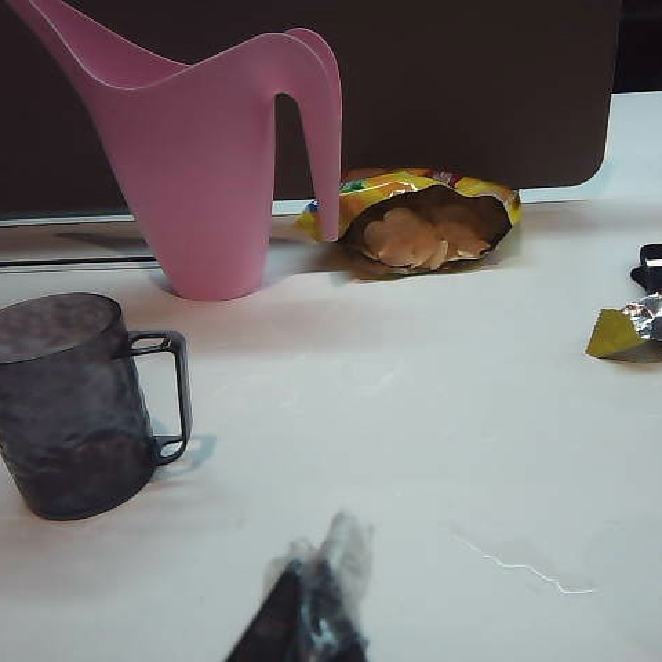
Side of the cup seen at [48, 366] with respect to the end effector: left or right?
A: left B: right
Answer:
A
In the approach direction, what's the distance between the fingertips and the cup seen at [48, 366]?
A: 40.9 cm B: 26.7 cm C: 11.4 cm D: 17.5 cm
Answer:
D
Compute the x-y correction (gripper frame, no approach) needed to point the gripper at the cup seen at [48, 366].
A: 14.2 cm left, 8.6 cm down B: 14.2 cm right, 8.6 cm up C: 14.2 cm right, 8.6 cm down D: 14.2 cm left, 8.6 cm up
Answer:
A
